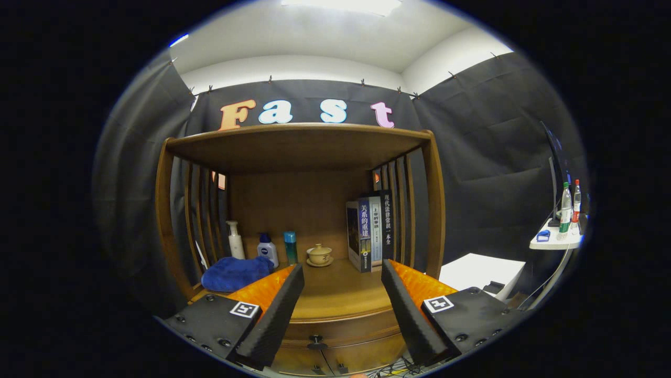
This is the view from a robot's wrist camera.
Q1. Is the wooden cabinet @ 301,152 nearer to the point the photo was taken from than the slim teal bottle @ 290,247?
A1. Yes.

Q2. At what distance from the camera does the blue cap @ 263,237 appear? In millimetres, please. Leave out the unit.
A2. 488

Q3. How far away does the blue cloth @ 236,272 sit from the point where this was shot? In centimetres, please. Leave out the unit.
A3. 30.9

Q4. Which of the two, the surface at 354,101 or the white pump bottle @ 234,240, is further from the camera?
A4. surface at 354,101

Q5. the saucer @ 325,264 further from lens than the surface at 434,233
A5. Yes.

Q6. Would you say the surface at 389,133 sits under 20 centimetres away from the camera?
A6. No.

